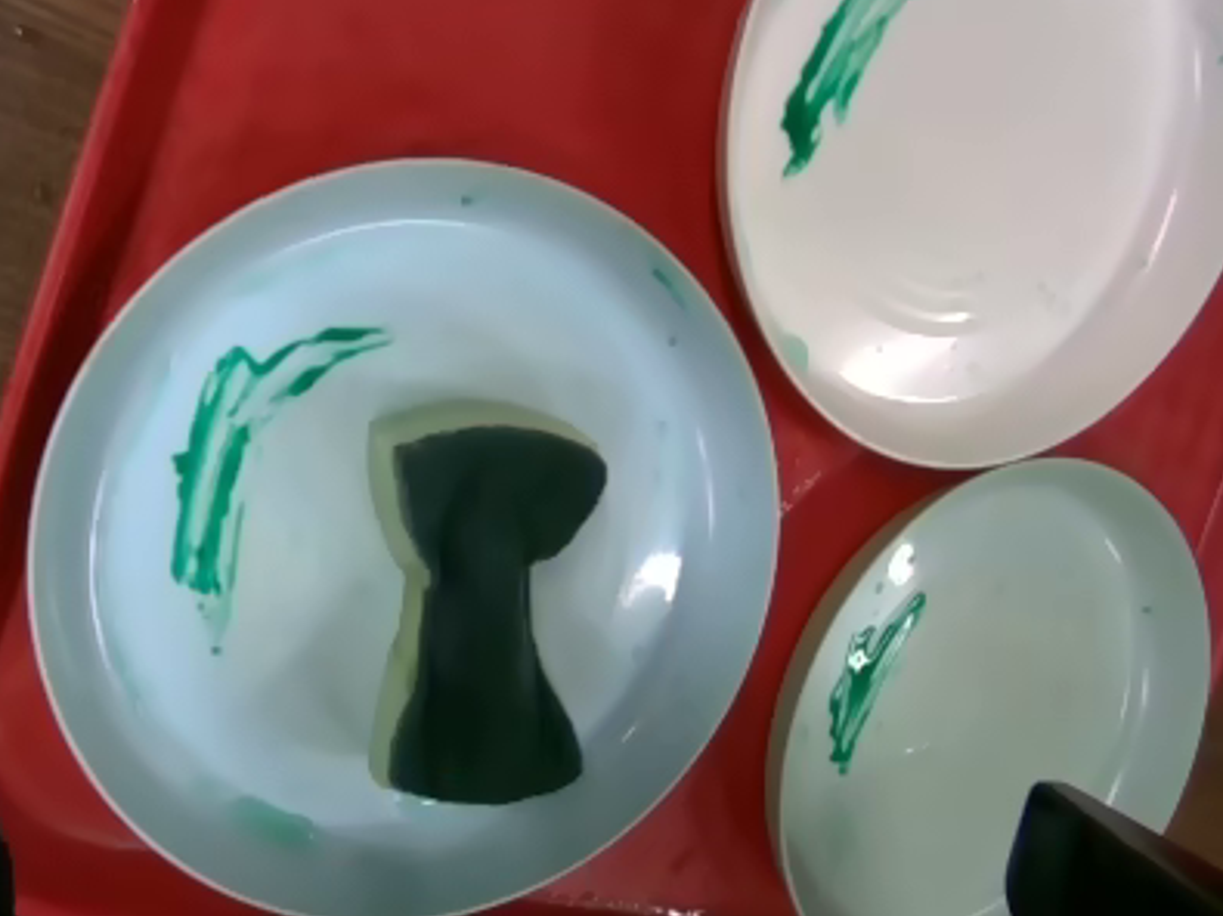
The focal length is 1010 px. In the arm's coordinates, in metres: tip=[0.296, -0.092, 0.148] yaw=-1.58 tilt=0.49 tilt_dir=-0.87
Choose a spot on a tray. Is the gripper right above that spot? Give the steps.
Tray: pixel (335, 47)
Where the gripper would land: (263, 535)
Offset right in the picture ≈ 0.019 m
Offset up in the picture ≈ 0.114 m
Picture right, in the arm's axes = (cos(yaw), sin(yaw)) = (cos(-1.58), sin(-1.58)) = (-0.009, -1.000)
Picture up, in the arm's axes = (-sin(yaw), cos(yaw)) = (1.000, -0.009)
Move = offset right × picture right + offset up × picture up = 0.019 × (-0.009, -1.000) + 0.114 × (1.000, -0.009) = (0.114, -0.020) m
New position = tip + move = (0.296, -0.092) + (0.114, -0.020) = (0.410, -0.112) m
Distance to move = √(0.114² + (-0.020)²) = 0.116 m
Lined up (within 0.02 m)? 0.116 ≥ 0.02, so no
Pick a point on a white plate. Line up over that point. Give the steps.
White plate: pixel (989, 208)
Where the gripper would land: (263, 535)
Offset right in the picture ≈ 0.216 m
Offset up in the picture ≈ 0.088 m
Picture right, in the arm's axes = (cos(yaw), sin(yaw)) = (cos(-1.58), sin(-1.58)) = (-0.009, -1.000)
Picture up, in the arm's axes = (-sin(yaw), cos(yaw)) = (1.000, -0.009)
Move = offset right × picture right + offset up × picture up = 0.216 × (-0.009, -1.000) + 0.088 × (1.000, -0.009) = (0.086, -0.217) m
New position = tip + move = (0.296, -0.092) + (0.086, -0.217) = (0.382, -0.309) m
Distance to move = √(0.086² + (-0.217)²) = 0.233 m
Lined up already (within 0.02 m)? 0.233 ≥ 0.02, so no
